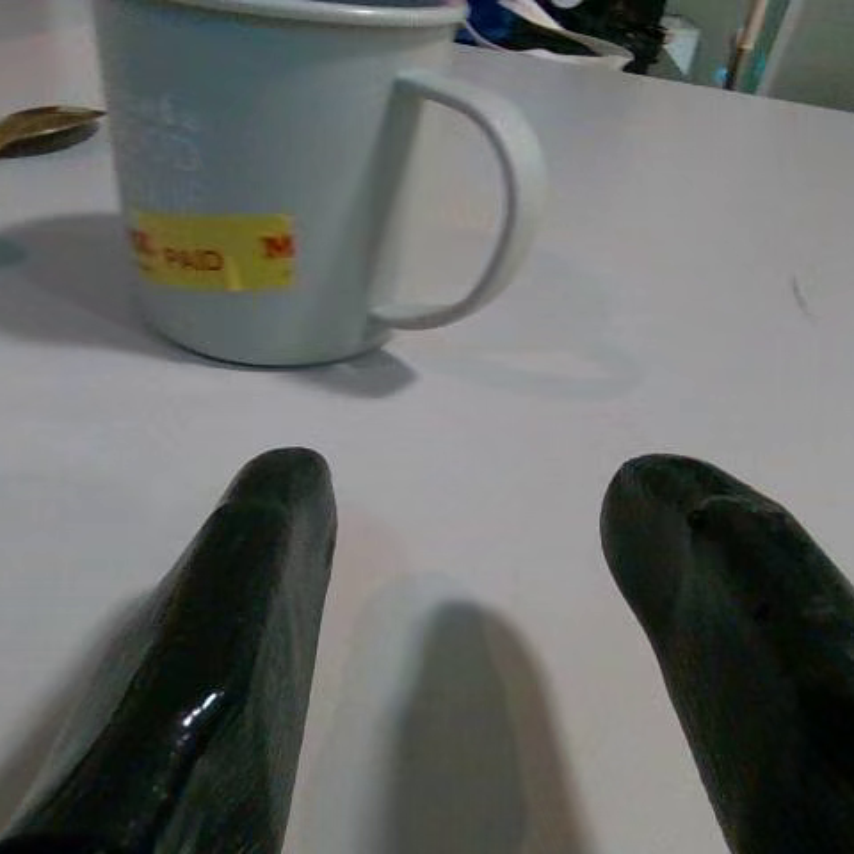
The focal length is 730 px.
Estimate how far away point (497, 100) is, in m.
0.145
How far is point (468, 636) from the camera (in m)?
0.119
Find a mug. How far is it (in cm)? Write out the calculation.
Pixel: (271, 194)
Edges: (118, 184), (545, 184)
Apparent size = 545 − 118 = 427 px
Actual size ≈ 9.2 cm
Distance = focal length × actual size ÷ apparent size = 730 × 9.2 ÷ 427 = 15.7 cm
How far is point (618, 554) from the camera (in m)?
0.107
